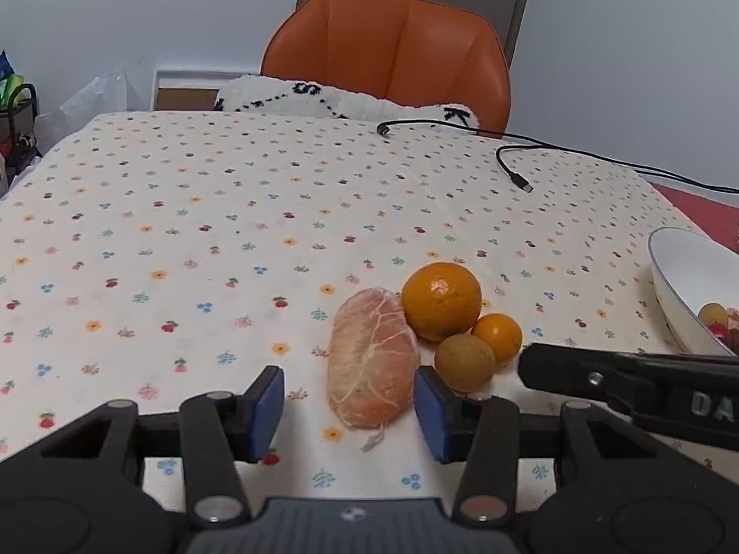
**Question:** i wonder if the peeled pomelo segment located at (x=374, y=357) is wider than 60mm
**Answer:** Nope.

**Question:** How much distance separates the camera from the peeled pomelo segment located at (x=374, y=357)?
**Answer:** 168mm.

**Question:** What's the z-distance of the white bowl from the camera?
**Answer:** 302mm.

